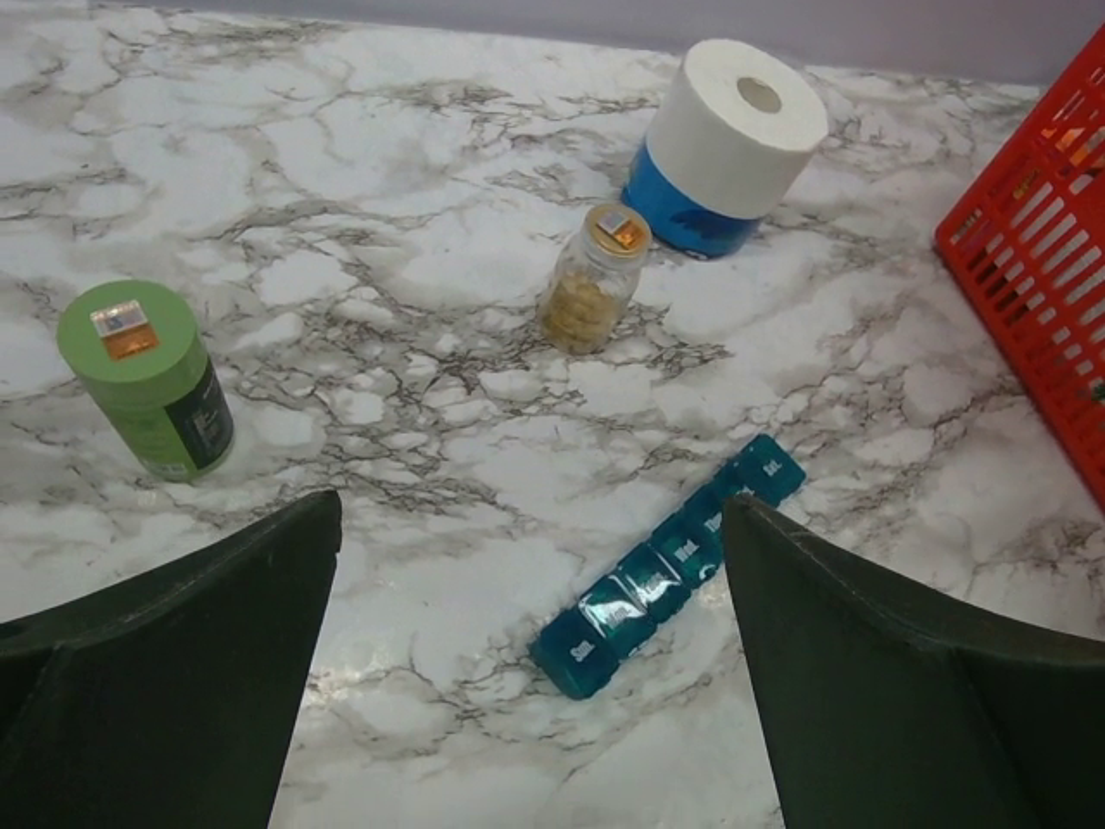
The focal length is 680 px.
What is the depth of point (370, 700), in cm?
32.8
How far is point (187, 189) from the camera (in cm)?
43.0
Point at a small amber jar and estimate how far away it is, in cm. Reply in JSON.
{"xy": [596, 275], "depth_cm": 38.4}
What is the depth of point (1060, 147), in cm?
47.6
